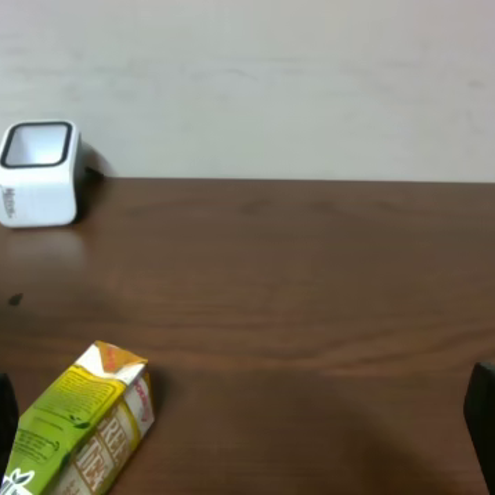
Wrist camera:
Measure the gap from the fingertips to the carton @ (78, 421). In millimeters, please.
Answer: approximately 148 mm
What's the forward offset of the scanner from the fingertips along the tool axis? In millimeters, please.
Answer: approximately 385 mm
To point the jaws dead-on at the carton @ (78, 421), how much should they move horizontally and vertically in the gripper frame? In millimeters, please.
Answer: 74 mm to the left / 95 mm down
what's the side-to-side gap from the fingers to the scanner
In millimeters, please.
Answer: 207 mm to the left
